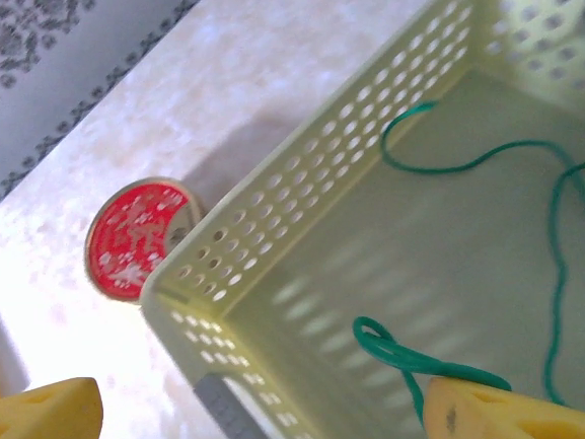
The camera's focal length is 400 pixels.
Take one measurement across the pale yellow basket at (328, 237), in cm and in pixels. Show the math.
Real size ~ 18.5 cm
Opposite edges: (310, 121), (540, 365)
Size in the image = sqrt((540 - 310)**2 + (365 - 121)**2) = 335 px
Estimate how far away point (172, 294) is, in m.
0.231
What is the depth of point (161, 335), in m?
0.206
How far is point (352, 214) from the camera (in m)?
0.281
